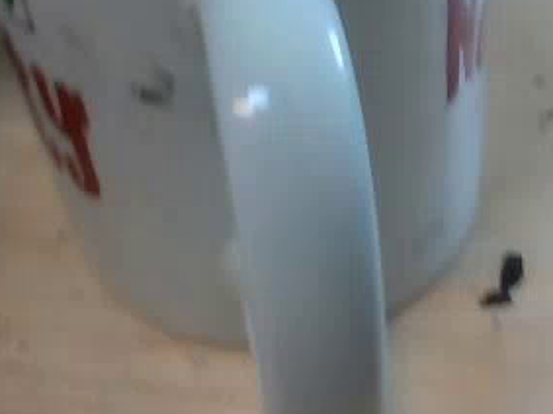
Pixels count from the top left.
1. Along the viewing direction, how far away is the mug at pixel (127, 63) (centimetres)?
Roughly 16.7 centimetres.
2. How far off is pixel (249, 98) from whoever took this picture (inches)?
Estimated at 5.4 inches.
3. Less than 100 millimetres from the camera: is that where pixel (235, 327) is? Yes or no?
no
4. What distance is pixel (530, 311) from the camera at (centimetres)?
Estimated at 21.2 centimetres.
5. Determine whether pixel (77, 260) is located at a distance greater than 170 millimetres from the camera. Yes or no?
yes
